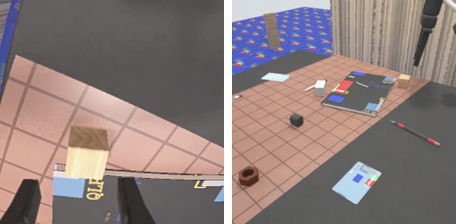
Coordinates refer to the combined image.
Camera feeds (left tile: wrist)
[request] what is distance of the cube at (87, 153) to the camera
Report lengths in cm. Answer in JSON.
[reply] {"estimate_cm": 17.4}
[request] For the log: distance between the book at (166, 198) and the spot at pixel (3, 136), in cm? Answer in JSON.
[reply] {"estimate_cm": 17.8}
[request] Based on this photo, what's the distance between the cube at (87, 153) and the spot at pixel (111, 211), in cm? Answer in JSON.
[reply] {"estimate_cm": 10.6}
[request] I'm trying to figure out if the book at (166, 198) or the spot at pixel (11, 136) is closer to the camera. Which? Answer in JSON.
[reply] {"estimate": "spot at pixel (11, 136)"}
[request] Estimate the camera's range to the spot at pixel (41, 162). Report lengths in cm. Answer in JSON.
[reply] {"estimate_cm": 21.5}
